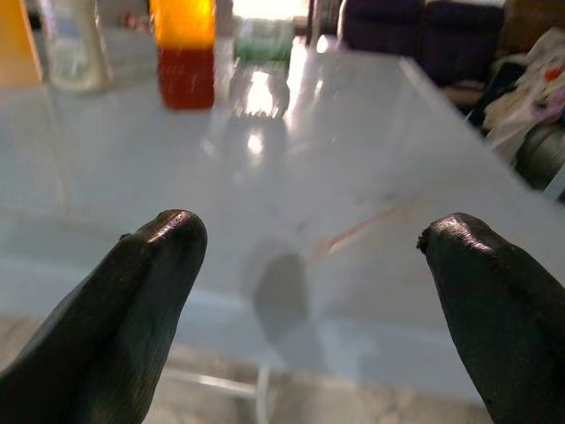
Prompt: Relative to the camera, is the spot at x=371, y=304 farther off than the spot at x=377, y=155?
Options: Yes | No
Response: No

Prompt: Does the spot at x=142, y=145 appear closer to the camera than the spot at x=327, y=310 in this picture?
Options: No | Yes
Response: No

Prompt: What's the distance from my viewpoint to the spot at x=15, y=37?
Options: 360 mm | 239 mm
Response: 360 mm

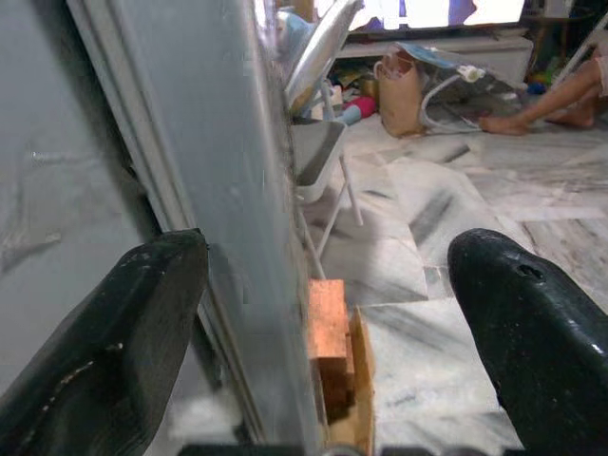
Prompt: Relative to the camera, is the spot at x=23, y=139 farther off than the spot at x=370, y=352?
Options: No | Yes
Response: No

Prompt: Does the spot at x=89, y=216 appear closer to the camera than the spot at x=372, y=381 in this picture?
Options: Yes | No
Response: Yes

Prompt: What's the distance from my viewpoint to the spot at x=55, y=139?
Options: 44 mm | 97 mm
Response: 97 mm

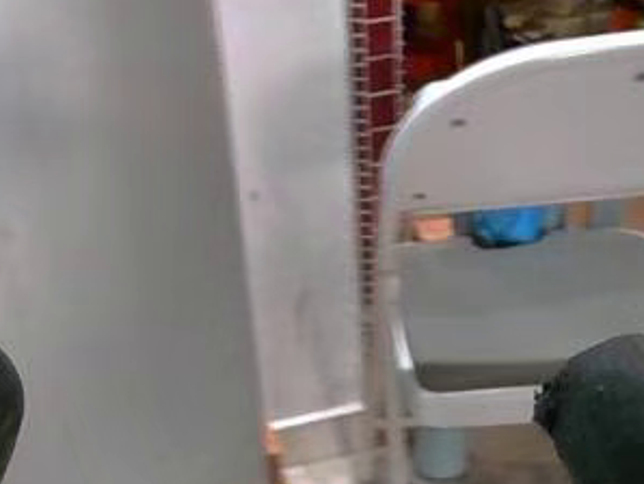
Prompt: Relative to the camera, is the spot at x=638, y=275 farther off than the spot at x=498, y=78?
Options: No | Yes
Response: Yes

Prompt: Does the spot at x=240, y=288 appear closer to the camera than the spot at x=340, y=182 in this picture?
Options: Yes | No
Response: Yes

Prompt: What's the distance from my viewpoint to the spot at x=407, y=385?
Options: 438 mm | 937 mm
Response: 937 mm

